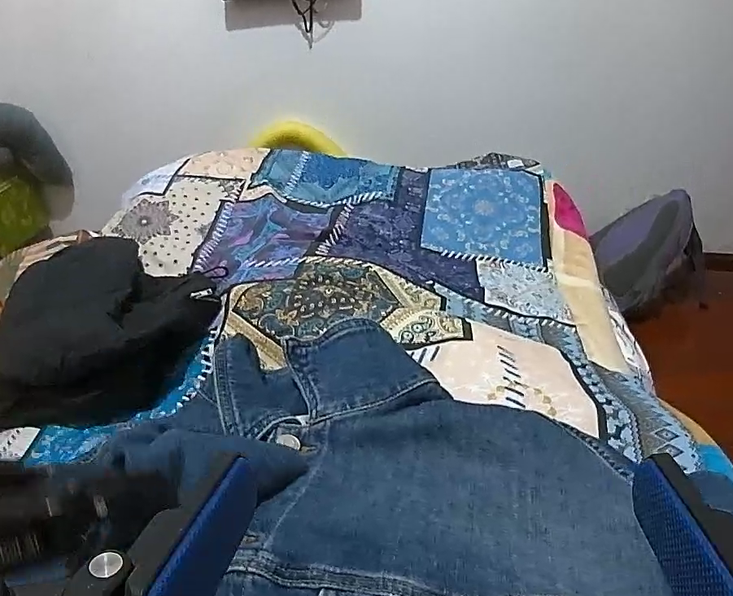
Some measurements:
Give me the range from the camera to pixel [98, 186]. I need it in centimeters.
about 158.0 cm
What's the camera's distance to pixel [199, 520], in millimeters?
about 87 mm
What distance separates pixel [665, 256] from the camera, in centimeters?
about 125.3 cm
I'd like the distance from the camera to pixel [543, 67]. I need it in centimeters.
about 132.6 cm
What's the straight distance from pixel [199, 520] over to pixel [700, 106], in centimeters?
about 180.3 cm
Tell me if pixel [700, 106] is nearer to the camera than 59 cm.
no
